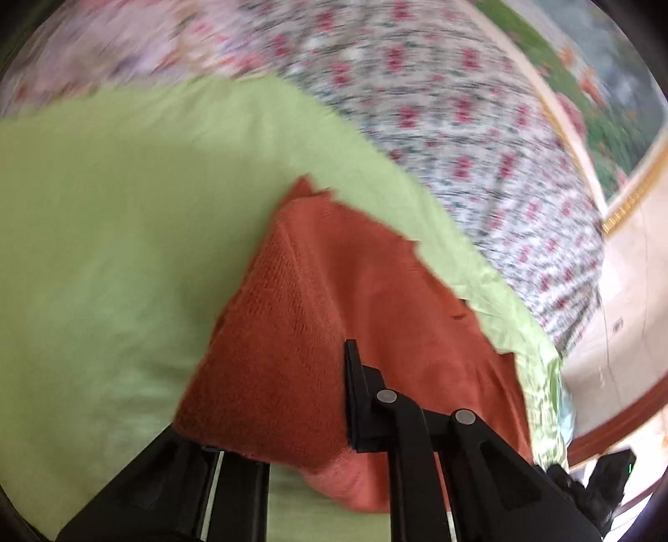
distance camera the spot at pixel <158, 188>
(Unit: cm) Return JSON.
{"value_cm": 17.3}
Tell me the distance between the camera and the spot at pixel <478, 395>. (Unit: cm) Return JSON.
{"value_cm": 28.2}
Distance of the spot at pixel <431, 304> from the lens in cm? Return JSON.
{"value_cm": 31.0}
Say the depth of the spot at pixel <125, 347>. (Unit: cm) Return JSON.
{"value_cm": 11.1}
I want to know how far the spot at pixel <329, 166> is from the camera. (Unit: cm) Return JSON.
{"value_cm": 33.9}
